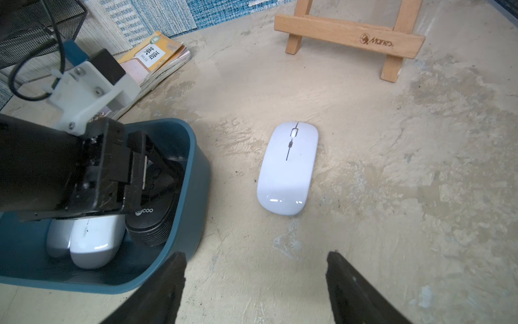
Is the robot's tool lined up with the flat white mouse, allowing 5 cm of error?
Yes.
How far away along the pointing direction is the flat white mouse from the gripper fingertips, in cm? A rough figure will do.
11 cm.
